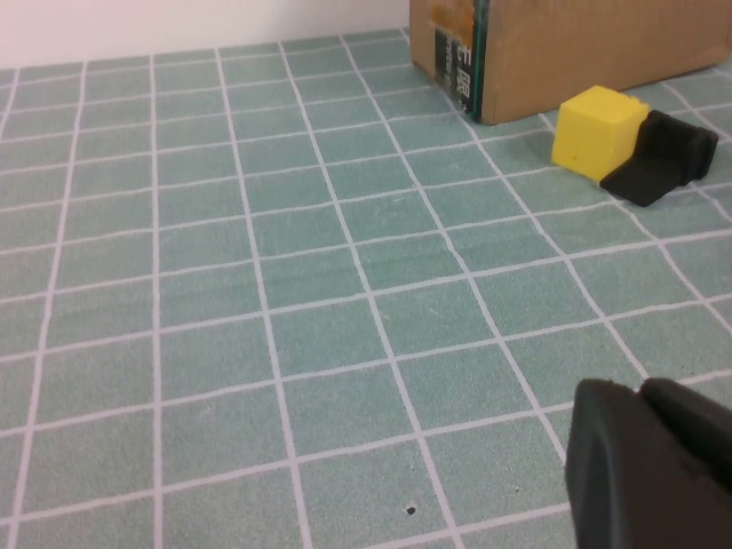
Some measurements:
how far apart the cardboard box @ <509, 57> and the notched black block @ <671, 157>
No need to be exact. 0.11 meters
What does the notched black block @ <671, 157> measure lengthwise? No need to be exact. 0.05 meters
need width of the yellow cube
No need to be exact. 0.04 meters
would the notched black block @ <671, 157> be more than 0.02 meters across yes
